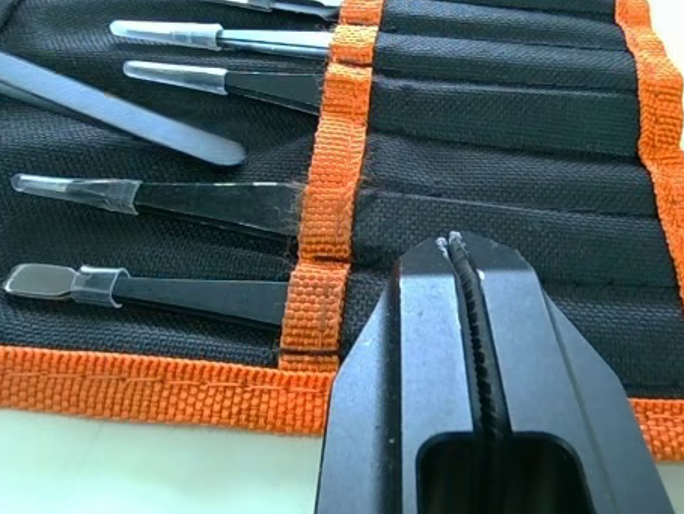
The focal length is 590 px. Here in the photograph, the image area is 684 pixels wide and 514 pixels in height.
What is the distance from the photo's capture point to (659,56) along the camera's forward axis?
5.26 inches

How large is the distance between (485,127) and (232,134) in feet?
0.175

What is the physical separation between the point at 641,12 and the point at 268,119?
0.345 ft

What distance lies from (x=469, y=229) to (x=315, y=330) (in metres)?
0.034

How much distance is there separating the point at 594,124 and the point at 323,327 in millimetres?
74

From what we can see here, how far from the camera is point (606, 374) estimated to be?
64 millimetres

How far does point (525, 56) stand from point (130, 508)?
118 mm

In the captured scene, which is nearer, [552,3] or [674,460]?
[674,460]

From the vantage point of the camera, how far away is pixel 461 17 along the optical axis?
0.145 meters

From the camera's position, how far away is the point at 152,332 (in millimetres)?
102

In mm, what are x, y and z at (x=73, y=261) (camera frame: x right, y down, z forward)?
(-48, 1, 110)

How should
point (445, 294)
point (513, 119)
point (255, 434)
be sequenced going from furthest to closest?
point (513, 119), point (255, 434), point (445, 294)

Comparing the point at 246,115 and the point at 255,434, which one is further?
the point at 246,115

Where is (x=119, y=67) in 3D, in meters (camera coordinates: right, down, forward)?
(-0.049, -0.042, 0.132)

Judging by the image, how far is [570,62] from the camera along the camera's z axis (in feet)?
0.426

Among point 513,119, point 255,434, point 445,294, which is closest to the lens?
point 445,294

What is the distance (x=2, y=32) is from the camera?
0.143 meters

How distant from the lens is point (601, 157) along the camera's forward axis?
0.401ft

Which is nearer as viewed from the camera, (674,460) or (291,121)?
(674,460)

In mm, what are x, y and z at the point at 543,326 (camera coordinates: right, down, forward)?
(23, 8, 67)

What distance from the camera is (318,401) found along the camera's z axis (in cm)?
9.1

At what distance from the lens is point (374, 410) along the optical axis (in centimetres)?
6.2

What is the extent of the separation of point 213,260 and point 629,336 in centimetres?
7.3
